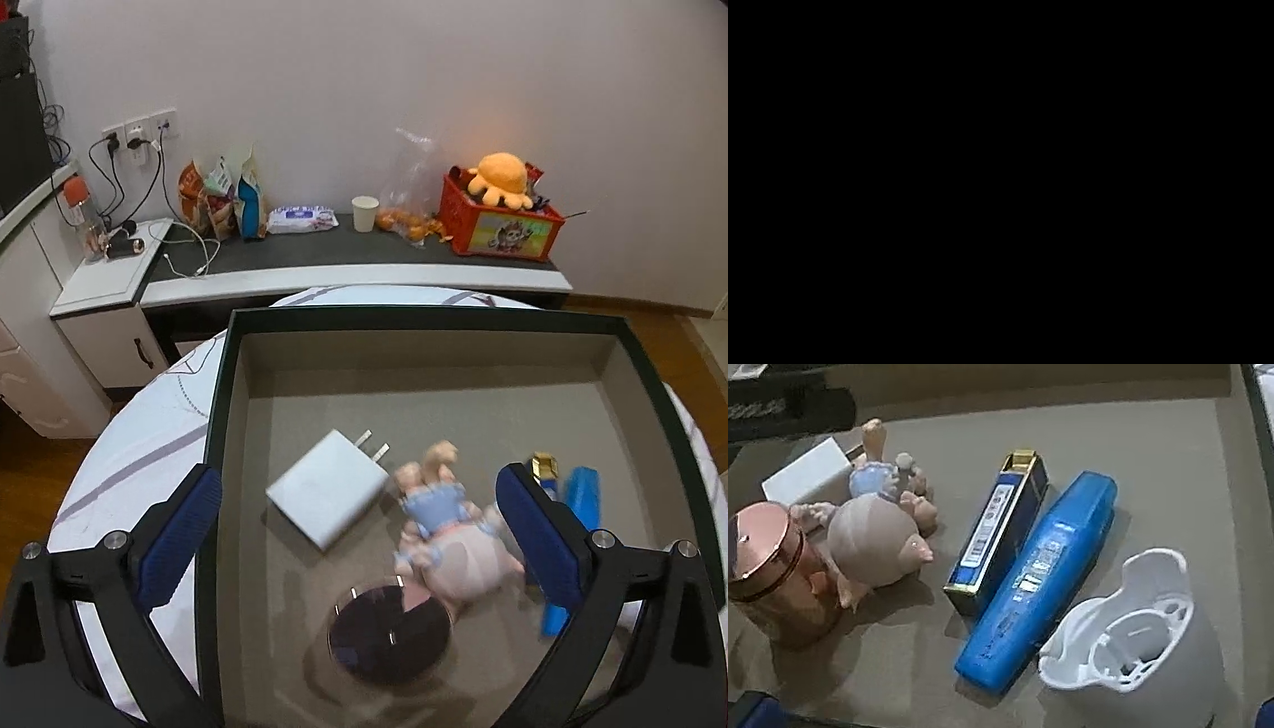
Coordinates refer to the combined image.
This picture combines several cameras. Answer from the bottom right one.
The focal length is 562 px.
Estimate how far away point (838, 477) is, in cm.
28.1
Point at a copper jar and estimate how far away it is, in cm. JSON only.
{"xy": [774, 568], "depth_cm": 21.0}
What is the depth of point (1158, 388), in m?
0.294
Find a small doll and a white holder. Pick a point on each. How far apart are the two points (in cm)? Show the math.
Small doll: pixel (883, 514), depth ≈ 23.1 cm
White holder: pixel (1141, 645), depth ≈ 17.3 cm
Difference in the image plane ≈ 10.6 cm
Depth difference = 23.1 - 17.3 = 5.8 cm
Distance = √(difference in the image plane² + depth difference²) = √(10.6² + 5.8²) = 12.1 cm
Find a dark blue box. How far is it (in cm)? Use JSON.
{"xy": [996, 523], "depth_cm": 23.3}
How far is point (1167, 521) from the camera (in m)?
0.241
